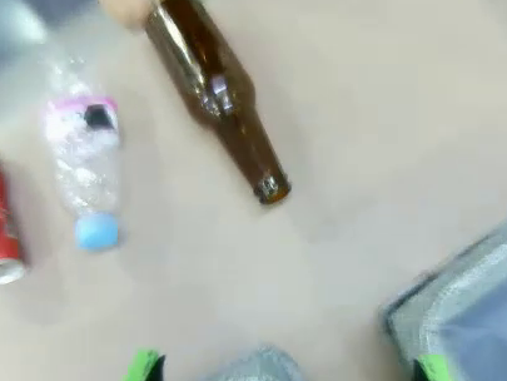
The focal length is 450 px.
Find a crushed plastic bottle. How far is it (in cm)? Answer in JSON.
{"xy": [80, 124], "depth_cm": 33.0}
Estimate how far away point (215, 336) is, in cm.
33.7
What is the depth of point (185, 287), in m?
0.345
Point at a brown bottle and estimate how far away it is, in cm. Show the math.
Pixel: (217, 90)
Endpoints: (194, 117), (252, 82)
Span in pixels = sqrt((252 - 194)**2 + (117 - 82)**2) = 68 px
Real span ~ 5.2 cm
Depth = focal length * real span / span in pixels = 450 * 5.2 / 68 = 34.4 cm
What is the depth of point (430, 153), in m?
0.338
